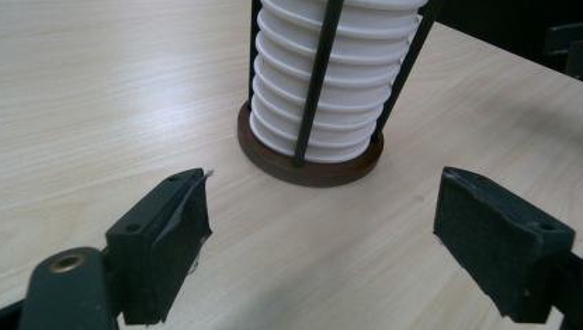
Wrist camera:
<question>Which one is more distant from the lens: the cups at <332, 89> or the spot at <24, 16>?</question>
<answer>The spot at <24, 16> is further away.</answer>
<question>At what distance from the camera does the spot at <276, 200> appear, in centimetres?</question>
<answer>It's 18 centimetres away.</answer>
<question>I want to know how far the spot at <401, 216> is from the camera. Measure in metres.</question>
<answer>Approximately 0.19 metres.</answer>
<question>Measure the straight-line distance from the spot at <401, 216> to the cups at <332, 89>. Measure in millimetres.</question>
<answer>My estimate is 90 millimetres.</answer>
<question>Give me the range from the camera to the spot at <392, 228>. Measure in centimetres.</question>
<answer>Estimated at 18 centimetres.</answer>
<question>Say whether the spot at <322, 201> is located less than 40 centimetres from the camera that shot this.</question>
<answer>Yes.</answer>
